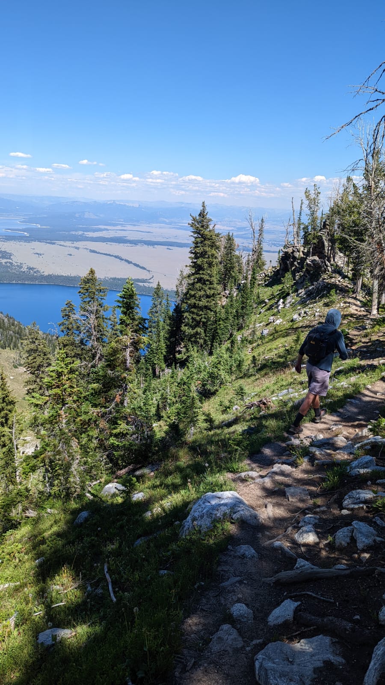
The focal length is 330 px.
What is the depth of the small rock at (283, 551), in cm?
442.2
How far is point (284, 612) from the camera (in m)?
3.346
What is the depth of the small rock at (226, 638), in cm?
325.8
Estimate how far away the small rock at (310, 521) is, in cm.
486.7
